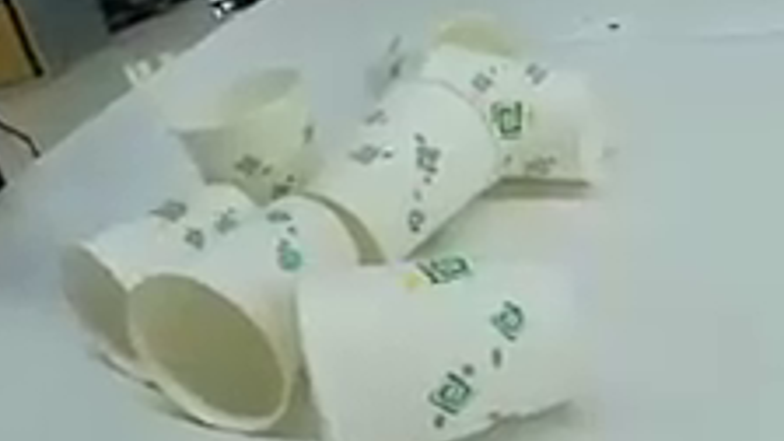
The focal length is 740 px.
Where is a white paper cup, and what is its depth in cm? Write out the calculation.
Position in the image: (418, 159)
Opposite edges: (365, 121), (450, 220)
Apparent span = √((450 - 365)² + (220 - 121)²) = 130 px
Real span ≈ 6.0 cm
Depth = focal length × real span / apparent span = 740 × 6.0 / 130 = 34.2 cm
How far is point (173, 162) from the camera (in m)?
0.56
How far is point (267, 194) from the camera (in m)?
0.36
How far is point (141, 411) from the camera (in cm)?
31.3
